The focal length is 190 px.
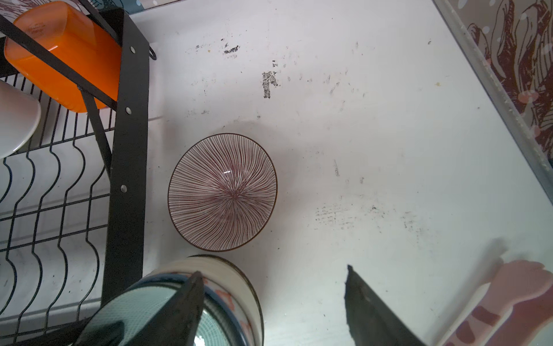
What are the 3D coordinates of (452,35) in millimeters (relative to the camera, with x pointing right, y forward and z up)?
(266, 290, 189)

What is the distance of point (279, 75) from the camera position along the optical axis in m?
0.302

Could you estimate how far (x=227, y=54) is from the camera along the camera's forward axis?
1.062ft

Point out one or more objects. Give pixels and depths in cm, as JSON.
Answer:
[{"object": "table", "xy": [389, 150], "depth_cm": 25.1}]

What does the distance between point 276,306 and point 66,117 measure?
38.5 cm

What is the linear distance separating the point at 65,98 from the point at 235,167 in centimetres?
25.0

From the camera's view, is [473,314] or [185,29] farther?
[185,29]

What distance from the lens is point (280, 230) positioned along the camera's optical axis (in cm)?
23.6

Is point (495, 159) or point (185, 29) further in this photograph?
point (185, 29)

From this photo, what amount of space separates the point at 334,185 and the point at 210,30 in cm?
32.7

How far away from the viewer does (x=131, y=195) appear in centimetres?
22.2

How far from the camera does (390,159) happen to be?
0.247 metres

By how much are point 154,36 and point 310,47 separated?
0.283 metres

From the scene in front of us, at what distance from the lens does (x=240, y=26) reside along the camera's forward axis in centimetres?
33.9

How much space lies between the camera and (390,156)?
0.815 ft

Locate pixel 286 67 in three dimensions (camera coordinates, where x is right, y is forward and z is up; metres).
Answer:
(0.017, 0.304, 0.150)

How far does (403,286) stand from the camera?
20.7 centimetres

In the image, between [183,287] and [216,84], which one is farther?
[216,84]
